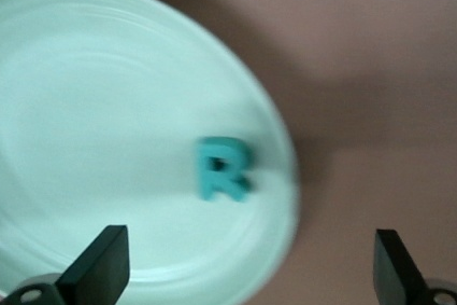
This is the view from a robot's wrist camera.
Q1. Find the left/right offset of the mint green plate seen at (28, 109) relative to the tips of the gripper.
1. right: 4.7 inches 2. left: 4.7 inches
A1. 2

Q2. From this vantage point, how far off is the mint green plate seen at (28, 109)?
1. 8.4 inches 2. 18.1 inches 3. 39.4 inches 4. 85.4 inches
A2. 1

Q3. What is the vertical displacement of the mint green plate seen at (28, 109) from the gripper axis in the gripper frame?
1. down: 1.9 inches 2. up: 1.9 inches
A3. 2

